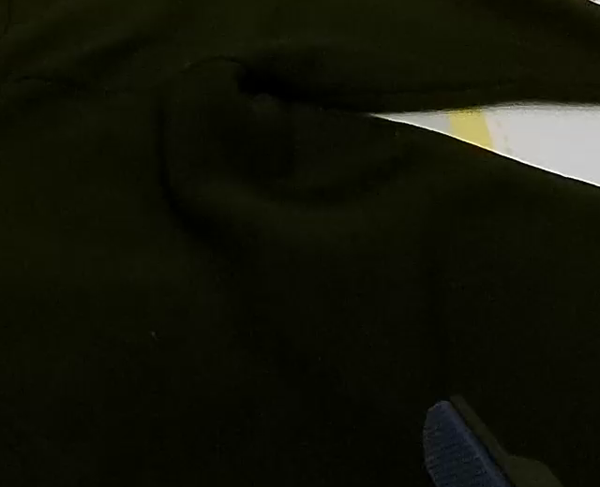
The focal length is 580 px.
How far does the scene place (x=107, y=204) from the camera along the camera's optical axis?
24.4 cm

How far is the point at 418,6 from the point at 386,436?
12.56 inches

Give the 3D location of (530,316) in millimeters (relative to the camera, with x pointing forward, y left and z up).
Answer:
(240, -103, -31)

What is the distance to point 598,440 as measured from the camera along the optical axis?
21.0 centimetres

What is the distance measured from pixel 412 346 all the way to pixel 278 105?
14.4 centimetres

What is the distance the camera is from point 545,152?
0.330 metres

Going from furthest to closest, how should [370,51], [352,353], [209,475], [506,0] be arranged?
[506,0] > [370,51] > [352,353] > [209,475]

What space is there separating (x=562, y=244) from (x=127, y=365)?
0.695ft

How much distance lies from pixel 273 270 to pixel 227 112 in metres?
0.089

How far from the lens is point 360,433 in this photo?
0.200 m

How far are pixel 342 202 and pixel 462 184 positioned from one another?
0.067m

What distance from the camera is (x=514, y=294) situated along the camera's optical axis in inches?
9.69

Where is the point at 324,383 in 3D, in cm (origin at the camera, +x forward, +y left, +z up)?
(20.9, -1.0, -5.1)

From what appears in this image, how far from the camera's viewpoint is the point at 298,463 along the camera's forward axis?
7.54 inches

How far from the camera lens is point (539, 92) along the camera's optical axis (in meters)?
0.366

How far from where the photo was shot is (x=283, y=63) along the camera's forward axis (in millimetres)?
307

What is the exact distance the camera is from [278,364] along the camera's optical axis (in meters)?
0.210

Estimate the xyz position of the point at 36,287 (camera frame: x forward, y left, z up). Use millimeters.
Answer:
(211, 104, -18)

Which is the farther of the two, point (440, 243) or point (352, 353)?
point (440, 243)

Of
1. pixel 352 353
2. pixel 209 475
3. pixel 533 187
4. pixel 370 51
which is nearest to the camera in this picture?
pixel 209 475

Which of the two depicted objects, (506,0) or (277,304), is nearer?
(277,304)

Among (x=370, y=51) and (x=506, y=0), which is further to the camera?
(x=506, y=0)

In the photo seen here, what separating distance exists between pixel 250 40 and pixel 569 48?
0.860ft
